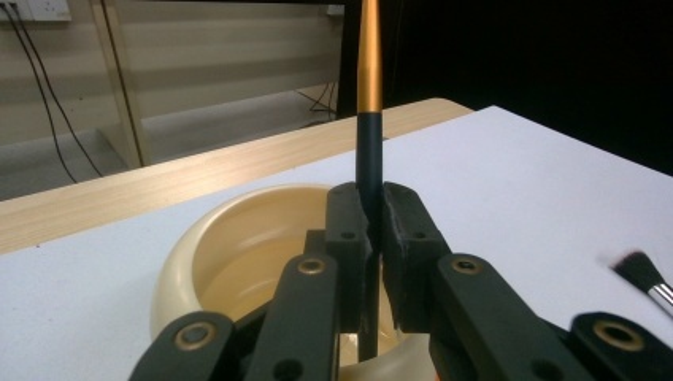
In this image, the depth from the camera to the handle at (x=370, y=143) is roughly 93 millimetres.
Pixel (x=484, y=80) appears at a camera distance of 1038 millimetres.
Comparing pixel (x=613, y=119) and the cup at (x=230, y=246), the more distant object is pixel (x=613, y=119).
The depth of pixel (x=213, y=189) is 324 millimetres.
